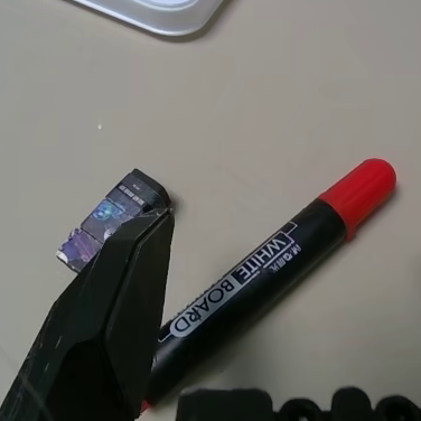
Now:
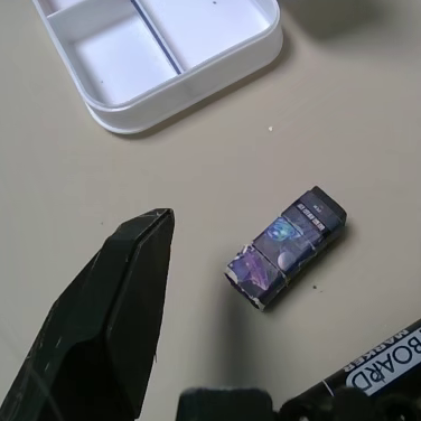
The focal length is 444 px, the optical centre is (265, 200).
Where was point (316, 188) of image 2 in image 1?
[135, 170]
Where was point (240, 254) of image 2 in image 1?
[69, 237]
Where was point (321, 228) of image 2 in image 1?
[141, 203]
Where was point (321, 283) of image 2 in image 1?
hidden
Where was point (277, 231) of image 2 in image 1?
[101, 211]
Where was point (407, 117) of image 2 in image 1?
[217, 100]
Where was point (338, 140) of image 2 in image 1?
[160, 128]
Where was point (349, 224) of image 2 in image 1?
[173, 198]
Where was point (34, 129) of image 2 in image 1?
out of view
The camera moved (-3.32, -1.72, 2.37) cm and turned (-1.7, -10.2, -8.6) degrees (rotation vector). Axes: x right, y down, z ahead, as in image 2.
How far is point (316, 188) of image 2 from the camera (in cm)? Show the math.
Match in image 1: (135, 170)
Lens distortion: small
Corrected for the turn = (135, 170) rotated by (1.7, 10.2, 8.6) degrees = (224, 145)
Disparity in x = 224 - 316 = -92 px
Pixels from centre = 224 - 265 = -41 px
Depth = (focal length · move right - pixels from centre · move ahead) / disparity = (444 · (-3.32) - (-41) · 2.37) / (-92) = (-1474.08 - (-97.17)) / (-92) = -1376.91 / (-92) = 15.0 cm
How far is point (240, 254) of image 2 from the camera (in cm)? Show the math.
Match in image 1: (69, 237)
Lens distortion: small
Corrected for the turn = (69, 237) rotated by (1.7, 10.2, 8.6) degrees = (155, 200)
Disparity in x = 155 - 240 = -85 px
Pixels from centre = 155 - 265 = -110 px
Depth = (focal length · move right - pixels from centre · move ahead) / disparity = (444 · (-3.32) - (-110) · 2.37) / (-85) = (-1474.08 - (-260.7)) / (-85) = -1213.38 / (-85) = 14.3 cm
